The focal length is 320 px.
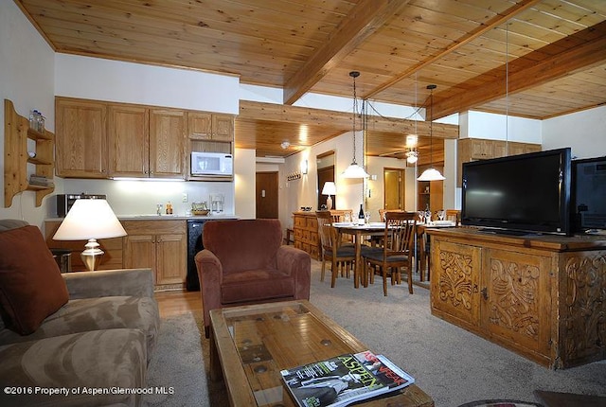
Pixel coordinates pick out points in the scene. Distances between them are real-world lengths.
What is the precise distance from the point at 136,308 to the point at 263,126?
410 centimetres

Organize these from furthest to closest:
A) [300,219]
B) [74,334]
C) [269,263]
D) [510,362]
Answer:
[300,219]
[269,263]
[510,362]
[74,334]

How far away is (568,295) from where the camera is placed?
2.00m

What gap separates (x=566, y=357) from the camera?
201 centimetres

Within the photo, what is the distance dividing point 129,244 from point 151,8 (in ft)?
8.18

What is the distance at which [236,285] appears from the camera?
8.02 ft

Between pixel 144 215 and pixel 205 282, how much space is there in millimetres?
2309

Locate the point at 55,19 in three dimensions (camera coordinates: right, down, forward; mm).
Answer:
(-2430, -1807, 3107)

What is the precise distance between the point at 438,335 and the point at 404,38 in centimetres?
299

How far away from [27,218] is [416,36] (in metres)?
4.32

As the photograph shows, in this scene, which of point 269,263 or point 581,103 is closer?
point 269,263

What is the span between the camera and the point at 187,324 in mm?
2791

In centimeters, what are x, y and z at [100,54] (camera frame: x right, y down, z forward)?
(-245, -181, 383)

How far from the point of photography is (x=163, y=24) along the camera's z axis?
316 cm

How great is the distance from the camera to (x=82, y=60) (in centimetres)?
381

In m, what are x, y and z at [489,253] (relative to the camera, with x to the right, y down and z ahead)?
(1.43, 0.38, 2.44)

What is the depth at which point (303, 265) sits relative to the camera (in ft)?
8.66

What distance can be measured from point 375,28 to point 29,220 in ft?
12.1

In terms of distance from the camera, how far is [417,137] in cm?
612

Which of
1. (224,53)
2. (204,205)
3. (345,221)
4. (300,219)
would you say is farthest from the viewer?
(300,219)

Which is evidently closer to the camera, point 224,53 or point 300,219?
point 224,53

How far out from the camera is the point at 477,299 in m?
2.53

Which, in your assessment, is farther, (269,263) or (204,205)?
(204,205)
